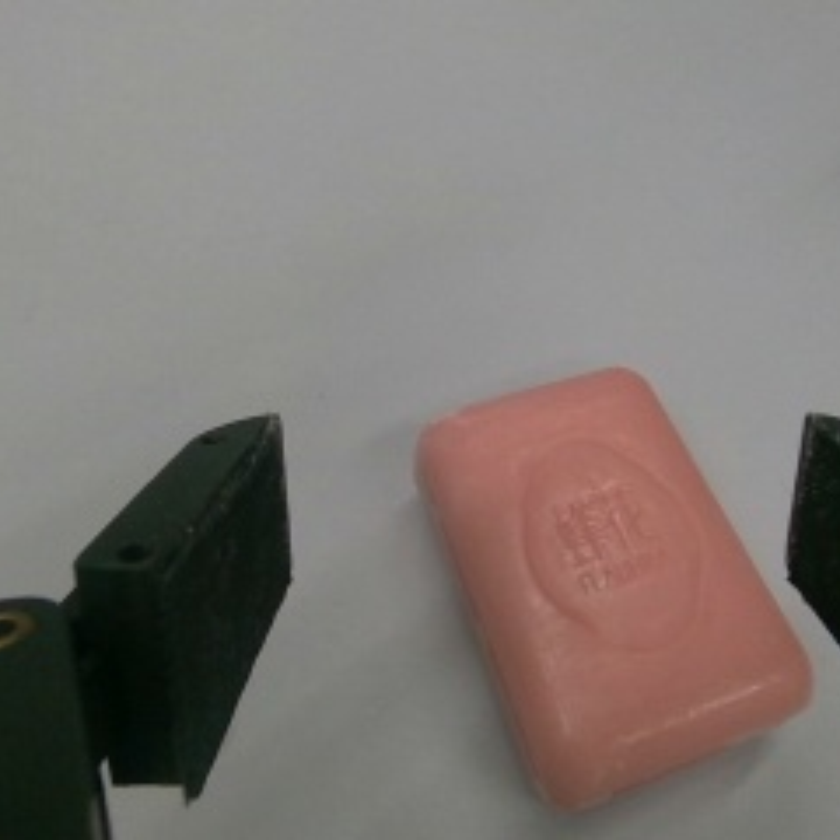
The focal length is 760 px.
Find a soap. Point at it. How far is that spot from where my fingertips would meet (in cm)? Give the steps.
Where the fingertips would meet: at (523, 470), depth ≈ 11.4 cm
Soap: at (645, 656), depth ≈ 13.1 cm
Ahead = object depth - fingertip depth = 13.1 - 11.4 = 1.7 cm
Right of the fingertips ≈ 2.3 cm
Down from the fingertips ≈ 3.3 cm
Total distance = √(ahead² + right² + down²) = √(1.7² + 2.3² + 3.3²) = 4.4 cm
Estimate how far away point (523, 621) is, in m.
0.14
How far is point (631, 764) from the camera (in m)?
0.12
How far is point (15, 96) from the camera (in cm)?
24.5
